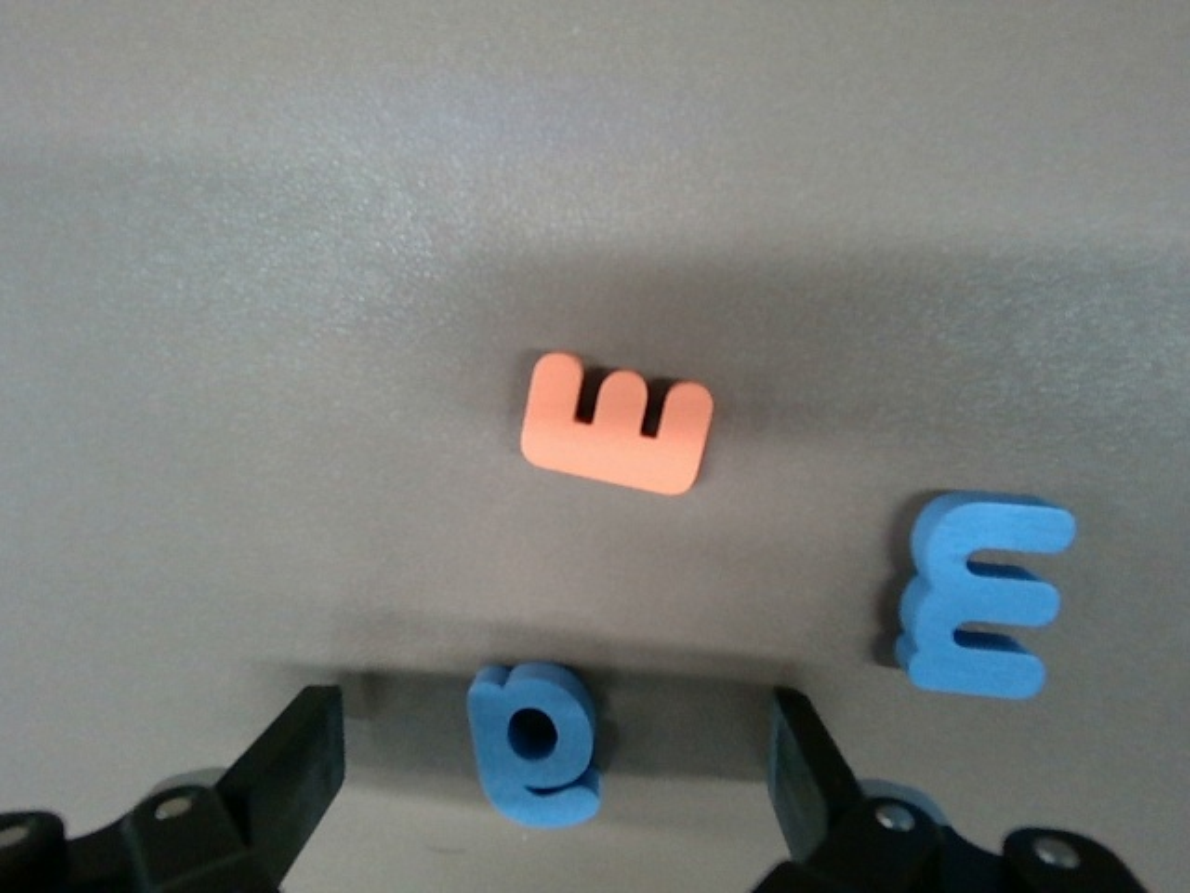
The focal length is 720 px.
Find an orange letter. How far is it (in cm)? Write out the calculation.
Location: (618, 426)
Opposite edges: (526, 405), (706, 445)
Size in pixels = sqrt((706 - 526)^2 + (445 - 405)^2) = 184 px
True size ≈ 3.2 cm
Distance from the camera = focal length * true size / size in pixels = 720 * 3.2 / 184 = 12.5 cm
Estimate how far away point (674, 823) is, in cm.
15.1
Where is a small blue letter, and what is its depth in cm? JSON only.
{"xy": [536, 741], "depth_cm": 14.6}
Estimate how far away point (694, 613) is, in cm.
14.1
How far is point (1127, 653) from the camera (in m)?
0.14
